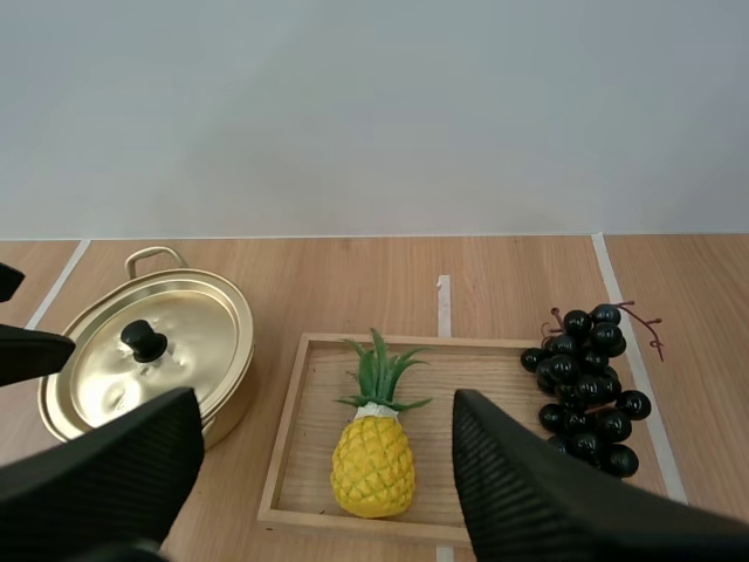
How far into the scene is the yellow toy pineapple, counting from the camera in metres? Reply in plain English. The distance between the lens and the yellow toy pineapple is 0.291 m.
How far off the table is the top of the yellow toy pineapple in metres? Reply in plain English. Measured up from the table, the highest point of the yellow toy pineapple is at 0.066 m.
